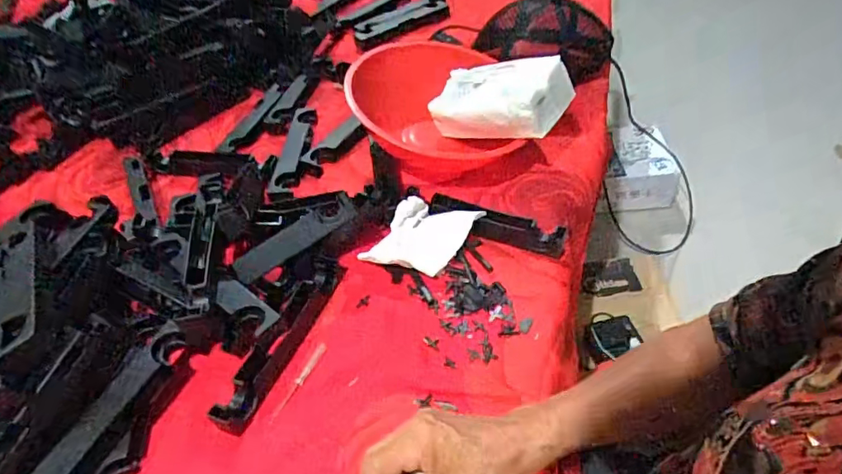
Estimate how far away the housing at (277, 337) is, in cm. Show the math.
Endpoints: (334, 261), (221, 429)
True size: about 20.1 cm
Apparent size = sqrt((334 - 221)^2 + (429 - 261)^2) = 202 px
Focal length: about 530 px
Depth = focal length * true size / apparent size = 530 * 20.1 / 202 = 52.7 cm
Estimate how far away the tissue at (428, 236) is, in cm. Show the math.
Endpoints: (357, 258), (485, 212)
True size: about 15.2 cm
Apparent size = sqrt((485 - 357)^2 + (258 - 212)^2) = 136 px
Depth = focal length * true size / apparent size = 530 * 15.2 / 136 = 59.2 cm
